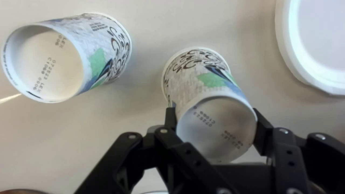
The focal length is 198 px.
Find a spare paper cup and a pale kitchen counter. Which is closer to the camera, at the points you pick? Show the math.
Spare paper cup: pixel (67, 59), depth: about 15.2 cm
Pale kitchen counter: pixel (142, 102), depth: about 28.1 cm
Compare the depths: 15.2 < 28.1
Answer: spare paper cup
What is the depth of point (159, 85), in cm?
27.2
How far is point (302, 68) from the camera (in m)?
0.25
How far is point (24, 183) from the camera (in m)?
0.33
